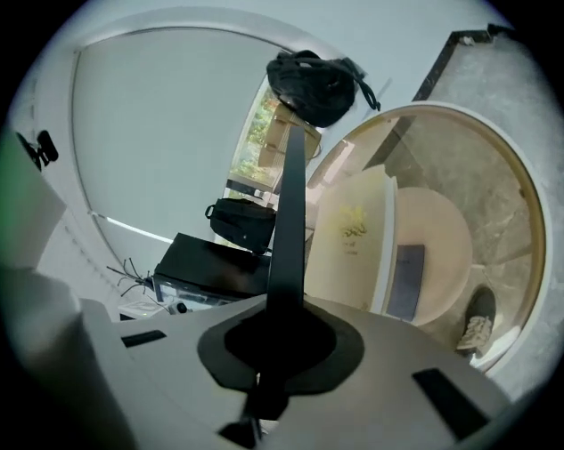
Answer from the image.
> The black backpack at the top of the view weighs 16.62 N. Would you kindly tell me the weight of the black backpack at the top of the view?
The black backpack at the top of the view weighs 16.62 N.
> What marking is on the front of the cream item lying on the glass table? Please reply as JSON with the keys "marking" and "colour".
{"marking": "printed lettering or design", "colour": "gold"}
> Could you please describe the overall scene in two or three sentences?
This is a wide, fisheye view of an indoor space, with a round glass-topped table standing on a grey marbled floor. A cream item rests on the table, and black bags and a large pale blind can be seen nearby. Part of the gripper fills the bottom and centre of the view.
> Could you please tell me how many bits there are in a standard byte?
Eight bits
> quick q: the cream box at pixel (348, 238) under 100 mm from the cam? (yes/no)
no
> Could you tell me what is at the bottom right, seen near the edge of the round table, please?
A shoe with pale laces
